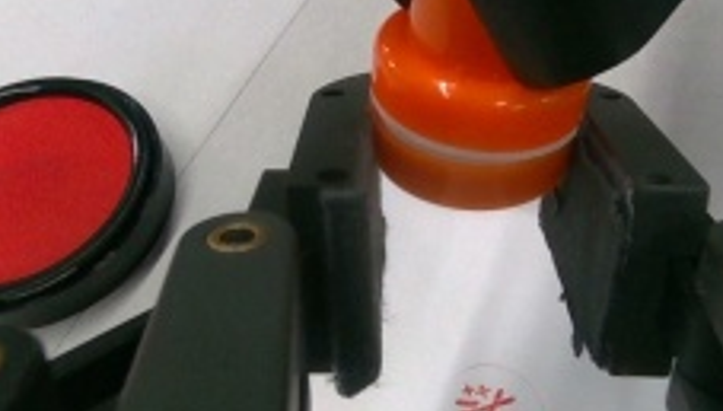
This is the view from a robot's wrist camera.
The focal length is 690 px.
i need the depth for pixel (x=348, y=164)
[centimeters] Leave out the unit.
7.9
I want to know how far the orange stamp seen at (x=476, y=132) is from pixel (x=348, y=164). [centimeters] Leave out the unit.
1.8
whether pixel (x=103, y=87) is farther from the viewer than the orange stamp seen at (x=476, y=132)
yes
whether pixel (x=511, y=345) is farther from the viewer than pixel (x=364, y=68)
no
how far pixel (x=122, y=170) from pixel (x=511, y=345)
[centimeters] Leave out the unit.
10.3
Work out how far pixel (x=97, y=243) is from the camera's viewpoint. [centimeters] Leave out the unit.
16.4
